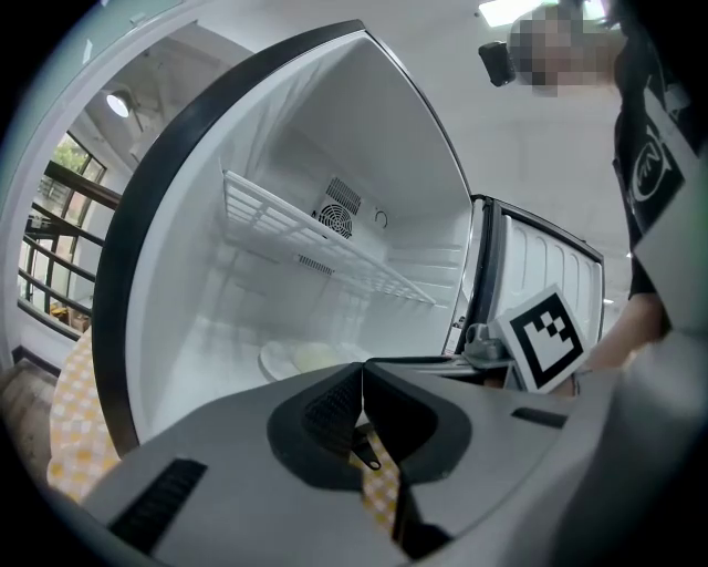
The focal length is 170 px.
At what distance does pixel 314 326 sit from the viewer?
339mm

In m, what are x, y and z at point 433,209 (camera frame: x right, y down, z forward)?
(0.187, -0.177, 0.367)

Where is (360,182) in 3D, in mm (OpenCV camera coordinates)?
(9, -237, 358)

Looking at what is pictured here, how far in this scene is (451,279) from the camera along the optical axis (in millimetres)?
307

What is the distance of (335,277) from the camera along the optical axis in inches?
14.20

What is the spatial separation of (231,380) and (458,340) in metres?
0.34

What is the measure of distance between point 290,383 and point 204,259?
0.24m

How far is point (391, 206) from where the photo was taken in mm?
415

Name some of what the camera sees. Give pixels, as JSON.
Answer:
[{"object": "plate", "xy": [304, 357]}]

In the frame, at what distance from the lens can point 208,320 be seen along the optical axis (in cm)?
20.5

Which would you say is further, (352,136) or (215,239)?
(352,136)

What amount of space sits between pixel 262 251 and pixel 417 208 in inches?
14.28

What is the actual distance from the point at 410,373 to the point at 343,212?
32.8 centimetres

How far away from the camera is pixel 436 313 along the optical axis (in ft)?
1.01

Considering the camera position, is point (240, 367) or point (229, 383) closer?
point (229, 383)

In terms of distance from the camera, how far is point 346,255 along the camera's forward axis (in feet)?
0.62

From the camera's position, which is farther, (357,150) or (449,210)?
(449,210)

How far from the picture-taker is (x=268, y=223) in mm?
162
